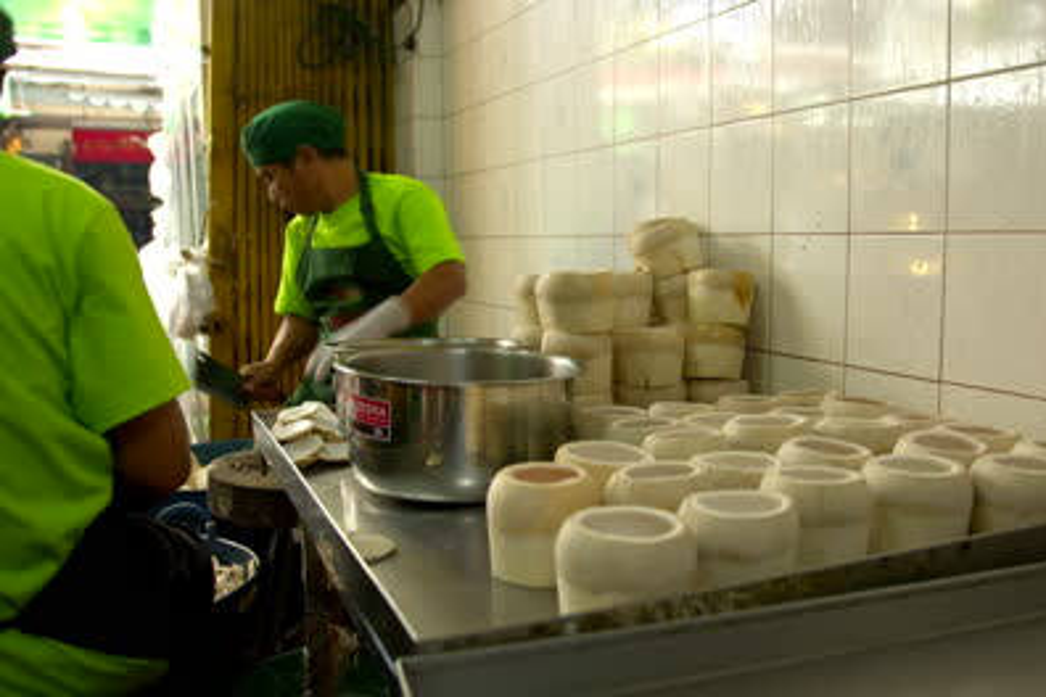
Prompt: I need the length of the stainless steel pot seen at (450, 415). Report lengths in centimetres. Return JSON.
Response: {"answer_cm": 33.7}

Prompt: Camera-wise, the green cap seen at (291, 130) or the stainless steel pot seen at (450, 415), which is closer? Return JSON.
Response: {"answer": "stainless steel pot"}

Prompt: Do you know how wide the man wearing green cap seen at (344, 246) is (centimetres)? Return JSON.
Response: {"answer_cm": 42.3}

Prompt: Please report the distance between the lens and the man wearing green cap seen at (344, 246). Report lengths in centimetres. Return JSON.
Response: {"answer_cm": 342.8}

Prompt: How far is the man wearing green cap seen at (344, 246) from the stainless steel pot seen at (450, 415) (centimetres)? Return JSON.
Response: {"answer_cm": 154.3}

